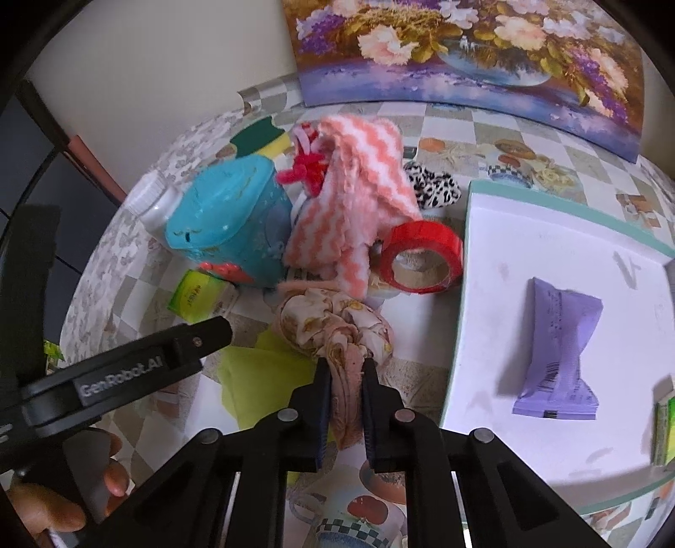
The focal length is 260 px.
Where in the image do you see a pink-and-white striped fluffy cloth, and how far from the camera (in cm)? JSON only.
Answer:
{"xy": [358, 198], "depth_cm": 15.5}

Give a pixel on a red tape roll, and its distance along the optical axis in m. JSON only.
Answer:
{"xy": [422, 257], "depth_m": 0.185}

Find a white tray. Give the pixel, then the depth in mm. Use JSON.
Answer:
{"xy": [548, 253], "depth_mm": 160}

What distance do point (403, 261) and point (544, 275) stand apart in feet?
0.381

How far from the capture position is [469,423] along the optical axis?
0.133m

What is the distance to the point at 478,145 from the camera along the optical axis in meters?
0.228

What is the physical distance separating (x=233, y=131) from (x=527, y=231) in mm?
509

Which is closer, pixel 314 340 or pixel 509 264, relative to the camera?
pixel 314 340

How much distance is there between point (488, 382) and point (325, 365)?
10.7cm

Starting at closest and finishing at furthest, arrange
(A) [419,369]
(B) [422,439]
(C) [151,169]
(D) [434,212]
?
(B) [422,439], (A) [419,369], (D) [434,212], (C) [151,169]

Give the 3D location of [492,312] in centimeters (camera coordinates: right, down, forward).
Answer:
(10.4, 1.0, 15.7)

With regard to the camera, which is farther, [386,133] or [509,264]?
[509,264]

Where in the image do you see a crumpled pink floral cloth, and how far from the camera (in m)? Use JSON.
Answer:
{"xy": [333, 324], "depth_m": 0.136}

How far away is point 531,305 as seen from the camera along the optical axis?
0.491 feet

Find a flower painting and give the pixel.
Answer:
[464, 50]

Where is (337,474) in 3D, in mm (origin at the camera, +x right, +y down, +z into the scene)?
(-3, 116, 141)

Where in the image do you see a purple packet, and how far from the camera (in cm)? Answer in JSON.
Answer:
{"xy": [557, 354], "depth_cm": 10.7}

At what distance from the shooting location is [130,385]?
0.064 m

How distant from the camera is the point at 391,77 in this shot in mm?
275

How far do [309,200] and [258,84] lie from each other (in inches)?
17.37

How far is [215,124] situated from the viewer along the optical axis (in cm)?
46.3

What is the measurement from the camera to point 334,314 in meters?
0.144

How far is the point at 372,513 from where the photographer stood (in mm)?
123
